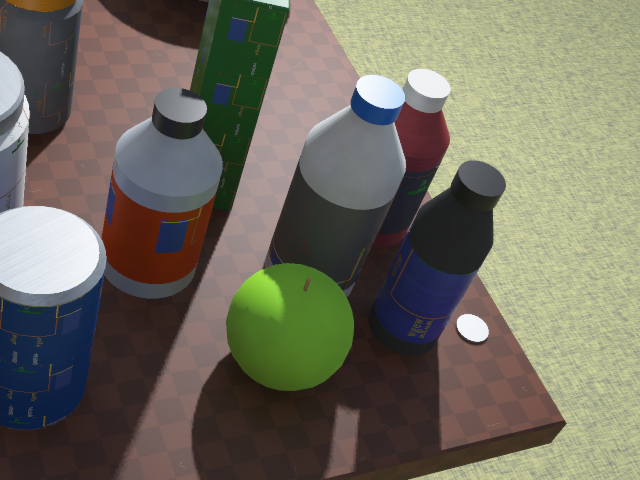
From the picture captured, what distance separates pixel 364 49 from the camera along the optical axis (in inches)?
89.18

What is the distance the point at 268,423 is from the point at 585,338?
4.379ft

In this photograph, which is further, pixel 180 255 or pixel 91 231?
pixel 180 255

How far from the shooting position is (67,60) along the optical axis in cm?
67.5

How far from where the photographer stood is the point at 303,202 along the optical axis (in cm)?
61.7

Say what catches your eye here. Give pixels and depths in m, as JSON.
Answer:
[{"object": "bottle", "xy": [343, 185], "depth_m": 0.591}]

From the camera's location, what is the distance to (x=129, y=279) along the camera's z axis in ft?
2.067

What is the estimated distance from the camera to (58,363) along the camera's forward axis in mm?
514

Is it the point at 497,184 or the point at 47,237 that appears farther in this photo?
the point at 497,184

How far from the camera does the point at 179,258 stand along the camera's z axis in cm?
62.1

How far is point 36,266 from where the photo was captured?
48.2 centimetres

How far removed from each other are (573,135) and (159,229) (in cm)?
181.0

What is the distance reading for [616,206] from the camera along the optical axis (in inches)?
83.47

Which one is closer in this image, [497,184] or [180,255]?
[497,184]

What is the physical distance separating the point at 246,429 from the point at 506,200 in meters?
1.516

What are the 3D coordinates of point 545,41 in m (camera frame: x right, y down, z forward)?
(0.573, -0.505, 2.501)

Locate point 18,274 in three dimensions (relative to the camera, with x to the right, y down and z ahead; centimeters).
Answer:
(-14.6, 1.7, 47.6)

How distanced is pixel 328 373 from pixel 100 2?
42.2 cm
